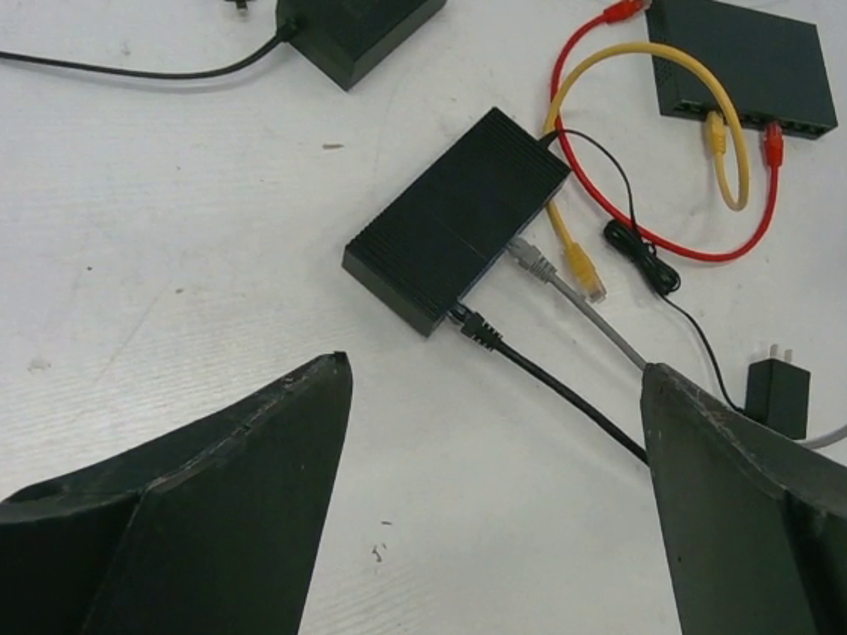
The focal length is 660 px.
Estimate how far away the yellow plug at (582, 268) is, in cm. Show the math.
Real span ≈ 4.1 cm
Endpoints: (570, 244), (598, 301)
Span in the image = √((598 − 570)² + (301 − 244)²) = 64 px
Depth = focal length × real span ÷ span in the image = 660 × 4.1 ÷ 64 = 42.3 cm
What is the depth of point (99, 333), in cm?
32.8
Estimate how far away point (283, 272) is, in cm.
36.9
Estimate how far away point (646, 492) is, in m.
0.412
